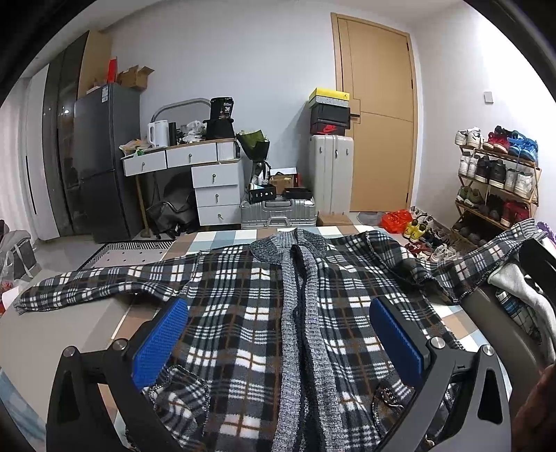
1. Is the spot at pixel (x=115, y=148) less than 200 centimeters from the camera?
Yes.
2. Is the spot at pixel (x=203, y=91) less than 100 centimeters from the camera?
No.
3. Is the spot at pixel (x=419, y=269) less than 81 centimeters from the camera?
Yes.
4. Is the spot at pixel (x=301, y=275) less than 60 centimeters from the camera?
Yes.
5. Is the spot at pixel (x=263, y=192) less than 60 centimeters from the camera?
No.
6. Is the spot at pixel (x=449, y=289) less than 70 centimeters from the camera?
Yes.
